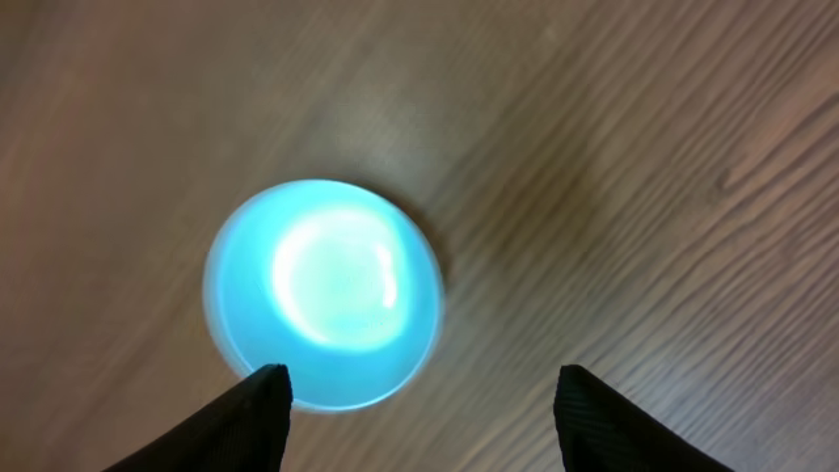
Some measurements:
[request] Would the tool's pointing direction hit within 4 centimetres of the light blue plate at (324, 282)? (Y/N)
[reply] N
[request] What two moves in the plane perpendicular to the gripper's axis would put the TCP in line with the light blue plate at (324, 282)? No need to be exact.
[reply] left by 6 centimetres, then down by 6 centimetres
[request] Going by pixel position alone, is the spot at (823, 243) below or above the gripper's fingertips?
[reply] above
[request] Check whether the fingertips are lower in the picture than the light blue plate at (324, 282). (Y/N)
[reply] Y
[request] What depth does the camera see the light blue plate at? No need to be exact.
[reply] roughly 26 centimetres
